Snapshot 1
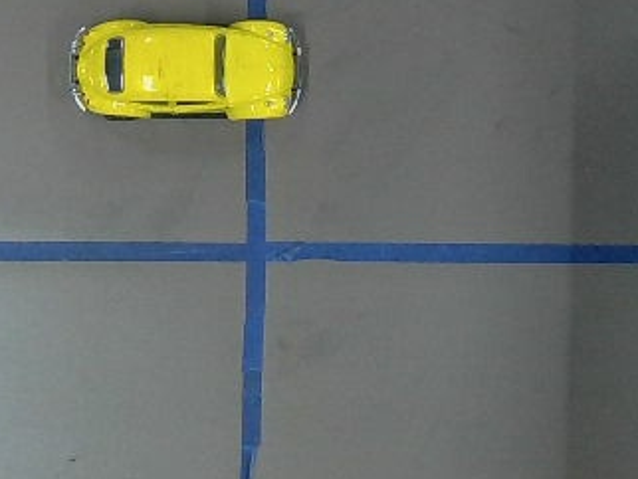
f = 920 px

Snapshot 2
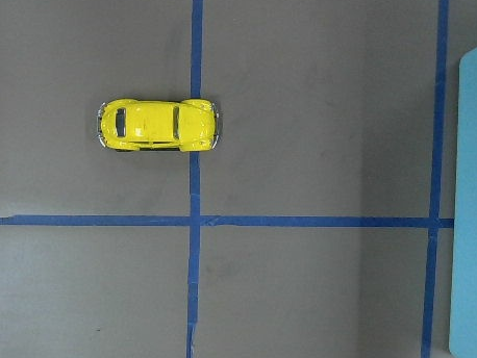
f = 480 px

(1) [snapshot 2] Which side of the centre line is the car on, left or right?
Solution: left
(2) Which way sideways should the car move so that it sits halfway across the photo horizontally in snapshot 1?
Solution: right
